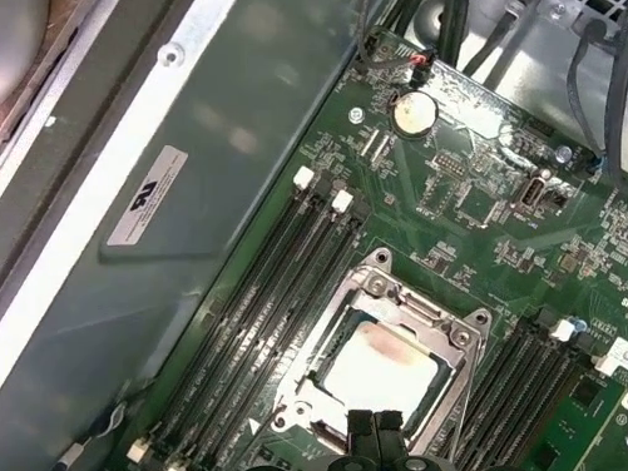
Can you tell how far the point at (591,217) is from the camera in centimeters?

22.8 cm.

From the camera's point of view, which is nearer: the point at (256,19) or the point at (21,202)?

The point at (21,202).

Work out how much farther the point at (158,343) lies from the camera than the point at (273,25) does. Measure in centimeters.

9.7 cm.

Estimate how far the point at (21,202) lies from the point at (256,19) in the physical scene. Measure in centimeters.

7.2 cm.

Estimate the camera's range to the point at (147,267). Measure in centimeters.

16.3 cm.

